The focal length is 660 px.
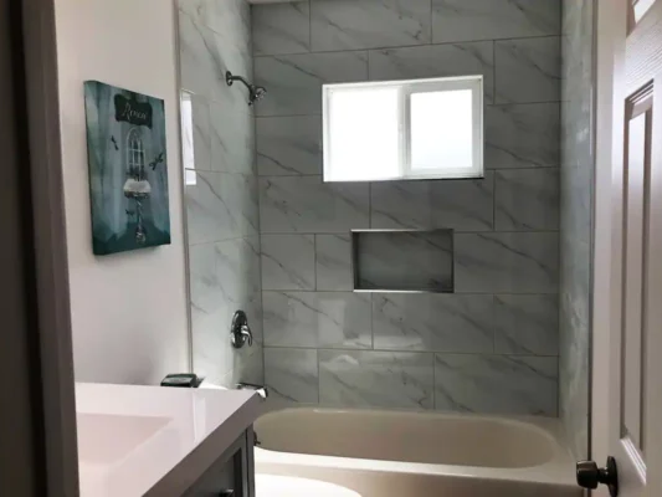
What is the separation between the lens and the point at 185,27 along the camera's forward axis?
8.63 feet

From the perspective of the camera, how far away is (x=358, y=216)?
3.29 meters

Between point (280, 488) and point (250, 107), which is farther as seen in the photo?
point (250, 107)

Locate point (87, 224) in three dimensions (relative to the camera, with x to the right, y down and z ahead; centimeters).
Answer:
(-73, -7, 198)

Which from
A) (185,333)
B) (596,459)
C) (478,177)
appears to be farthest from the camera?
(478,177)

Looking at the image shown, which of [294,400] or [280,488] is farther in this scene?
[294,400]

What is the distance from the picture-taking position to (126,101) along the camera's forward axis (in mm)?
2149

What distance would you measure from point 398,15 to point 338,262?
4.06 feet

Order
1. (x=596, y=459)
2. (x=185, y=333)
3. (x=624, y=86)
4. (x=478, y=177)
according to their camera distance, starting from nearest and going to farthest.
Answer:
(x=624, y=86) < (x=596, y=459) < (x=185, y=333) < (x=478, y=177)

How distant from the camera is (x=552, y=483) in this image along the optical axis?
2.44m

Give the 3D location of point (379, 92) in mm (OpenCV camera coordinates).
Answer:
(248, -799, 3369)

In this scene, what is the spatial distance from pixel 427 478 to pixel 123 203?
151 cm

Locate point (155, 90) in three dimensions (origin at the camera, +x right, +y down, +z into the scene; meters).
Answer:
(-0.63, -0.57, 2.40)

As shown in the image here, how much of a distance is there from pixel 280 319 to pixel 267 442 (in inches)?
24.6

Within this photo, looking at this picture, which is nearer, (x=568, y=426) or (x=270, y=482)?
(x=270, y=482)

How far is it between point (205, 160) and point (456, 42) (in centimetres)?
131

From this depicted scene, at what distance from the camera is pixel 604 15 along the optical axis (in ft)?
6.76

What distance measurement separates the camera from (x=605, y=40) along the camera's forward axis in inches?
80.9

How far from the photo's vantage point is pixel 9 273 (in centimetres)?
51

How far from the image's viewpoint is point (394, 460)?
10.7 ft

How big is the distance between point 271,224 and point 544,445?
1.69 metres

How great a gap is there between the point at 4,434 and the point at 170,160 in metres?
2.13

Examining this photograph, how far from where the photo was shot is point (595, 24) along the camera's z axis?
2.20m
